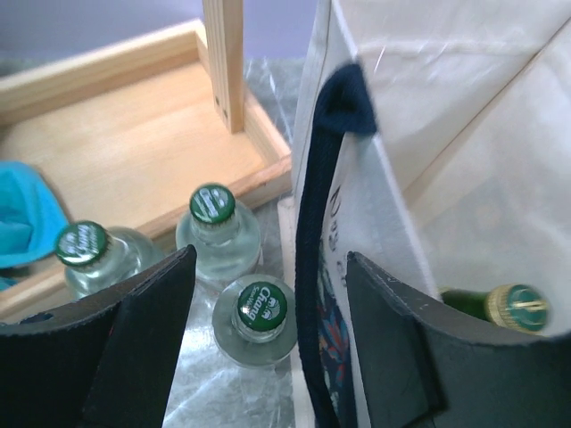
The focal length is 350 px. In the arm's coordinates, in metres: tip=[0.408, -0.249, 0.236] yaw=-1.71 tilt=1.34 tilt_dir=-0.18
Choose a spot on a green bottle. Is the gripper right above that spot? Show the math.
Green bottle: pixel (516, 307)
Going straight down, the gripper lands at: (260, 286)
Gap right in the image ~ 0.134 m
Gap up in the image ~ -0.011 m
Image right, in the arm's axes = (cos(yaw), sin(yaw)) = (cos(-1.71), sin(-1.71)) = (-0.139, -0.990)
Image up, in the arm's axes = (-sin(yaw), cos(yaw)) = (0.990, -0.139)
Move = gap right * image right + gap up * image up = 0.134 * (-0.139, -0.990) + (-0.011) * (0.990, -0.139) = (-0.030, -0.131) m
Target = tip + move = (0.408, -0.249) + (-0.030, -0.131) = (0.378, -0.380) m
Distance to move = sqrt((-0.030)**2 + (-0.131)**2) = 0.134 m
Lined up (within 0.02 m)? 0.134 >= 0.02, so no
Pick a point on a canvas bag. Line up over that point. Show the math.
Canvas bag: pixel (452, 196)
Going straight down, the gripper lands at: (260, 286)
Gap right in the image ~ 0.166 m
Gap up in the image ~ 0.099 m
Image right, in the arm's axes = (cos(yaw), sin(yaw)) = (cos(-1.71), sin(-1.71)) = (-0.139, -0.990)
Image up, in the arm's axes = (-sin(yaw), cos(yaw)) = (0.990, -0.139)
Move = gap right * image right + gap up * image up = 0.166 * (-0.139, -0.990) + 0.099 * (0.990, -0.139) = (0.075, -0.178) m
Target = tip + move = (0.408, -0.249) + (0.075, -0.178) = (0.483, -0.427) m
Distance to move = sqrt(0.075**2 + (-0.178)**2) = 0.193 m
Lined up already (within 0.02 m)? 0.193 >= 0.02, so no
